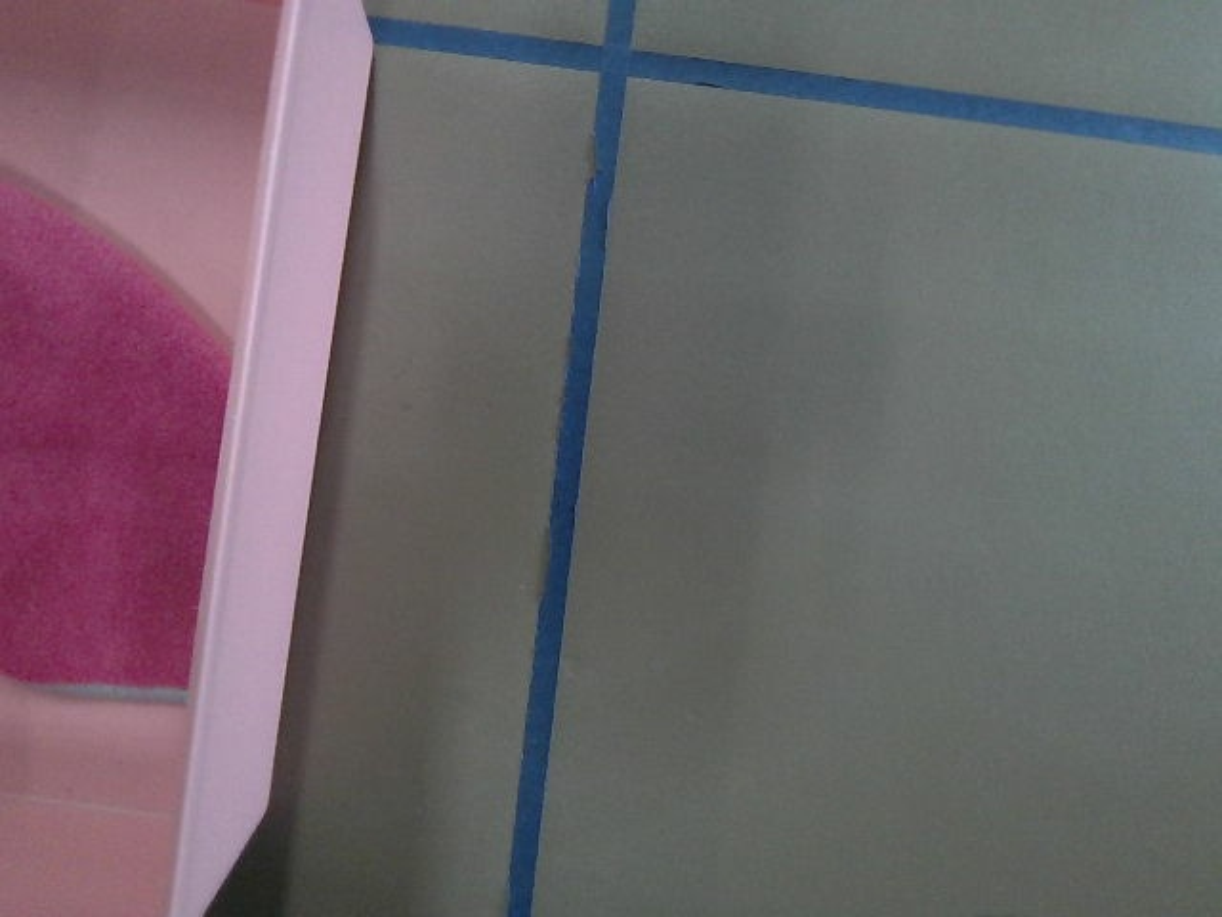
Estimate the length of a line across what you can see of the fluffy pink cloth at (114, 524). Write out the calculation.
True size ≈ 16.1 cm
Opposite edges: (114, 247), (114, 682)
Size in the image = 682 − 247 = 435 px
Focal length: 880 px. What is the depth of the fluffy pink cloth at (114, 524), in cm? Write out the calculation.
Depth = focal length × true size ÷ size in the image = 880 × 16.1 ÷ 435 = 32.6 cm
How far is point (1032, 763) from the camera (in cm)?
34.2
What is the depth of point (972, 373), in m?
0.341
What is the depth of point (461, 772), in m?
0.334
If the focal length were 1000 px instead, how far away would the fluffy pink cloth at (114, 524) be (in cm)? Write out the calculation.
Depth = focal length × true size ÷ size in the image = 1000 × 16.1 ÷ 435 = 37.0 cm
